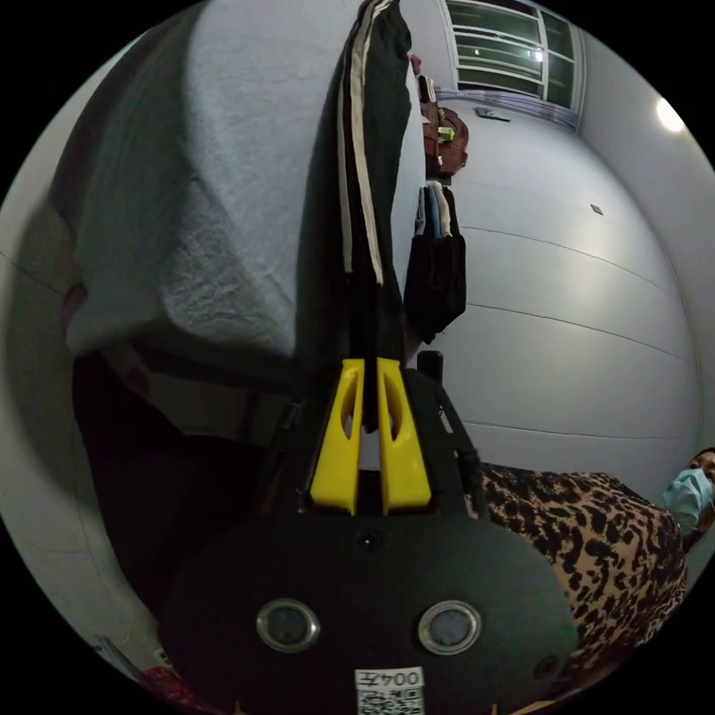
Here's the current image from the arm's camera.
Let me know the depth of the spot at (x=407, y=498). Give it in centimetres. The estimated depth of the spot at (x=407, y=498) from the camera is 5.9 cm.
Let me know the depth of the spot at (x=323, y=554). Give it in centimetres. The estimated depth of the spot at (x=323, y=554) from the camera is 4.1 cm.
Let me know the depth of the spot at (x=478, y=368). Give it in centimetres. The estimated depth of the spot at (x=478, y=368) from the camera is 94.5 cm.
Let me know the depth of the spot at (x=209, y=269). Give it in centimetres. The estimated depth of the spot at (x=209, y=269) from the camera is 10.2 cm.
Let me know the depth of the spot at (x=196, y=268). Give it in centimetres. The estimated depth of the spot at (x=196, y=268) from the camera is 9.6 cm.
Let me know the depth of the spot at (x=555, y=276). Give it in centimetres. The estimated depth of the spot at (x=555, y=276) from the camera is 90.6 cm.
From the camera, how far is the spot at (x=294, y=192)? Give it in centimetres. The camera is separated from the spot at (x=294, y=192) by 13.7 cm.
